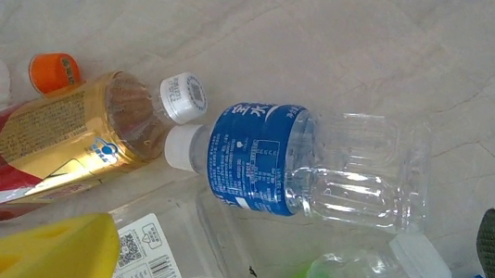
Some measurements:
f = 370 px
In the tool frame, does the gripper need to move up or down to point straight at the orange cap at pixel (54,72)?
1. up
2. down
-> 2. down
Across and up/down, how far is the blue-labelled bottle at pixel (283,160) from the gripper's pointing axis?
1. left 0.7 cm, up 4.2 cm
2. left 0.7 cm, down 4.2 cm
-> 2. left 0.7 cm, down 4.2 cm
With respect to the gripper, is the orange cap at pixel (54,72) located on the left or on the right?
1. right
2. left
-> 2. left
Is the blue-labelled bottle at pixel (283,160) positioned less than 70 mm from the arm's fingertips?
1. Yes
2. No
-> 2. No
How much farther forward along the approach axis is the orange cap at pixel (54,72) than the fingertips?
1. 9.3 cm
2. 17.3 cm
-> 2. 17.3 cm
